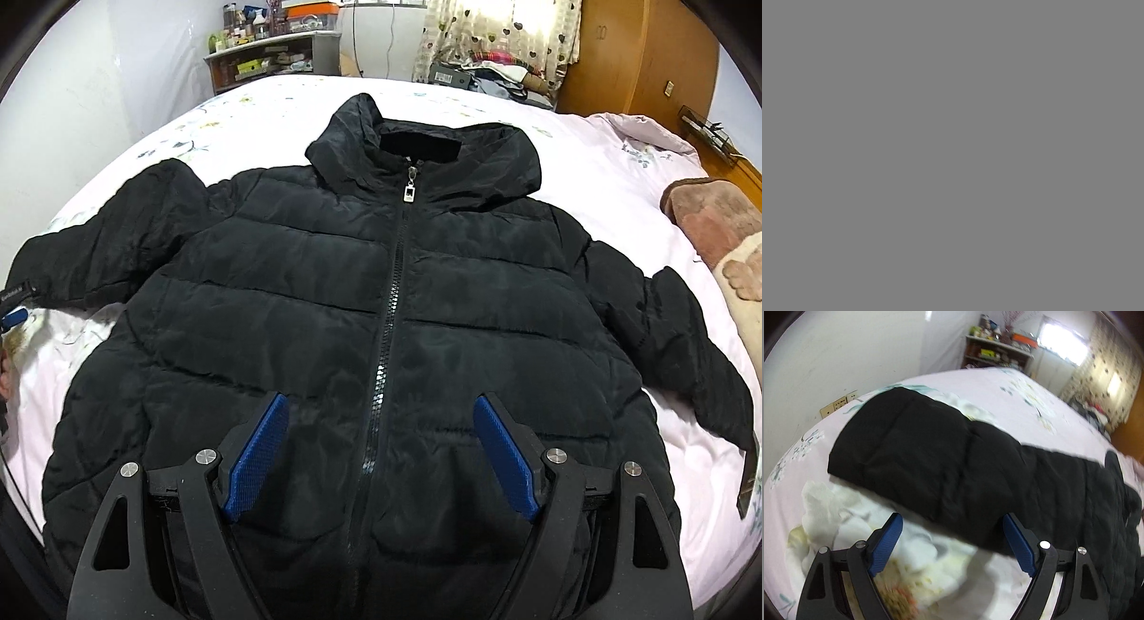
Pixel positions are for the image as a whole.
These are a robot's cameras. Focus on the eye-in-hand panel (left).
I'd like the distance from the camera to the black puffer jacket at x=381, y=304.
around 20.2 cm

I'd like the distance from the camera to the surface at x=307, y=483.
around 12.7 cm

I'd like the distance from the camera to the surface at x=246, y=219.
around 24.1 cm

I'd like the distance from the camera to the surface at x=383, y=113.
around 51.3 cm

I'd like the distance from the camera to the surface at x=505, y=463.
around 7.9 cm

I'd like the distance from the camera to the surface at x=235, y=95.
around 59.7 cm

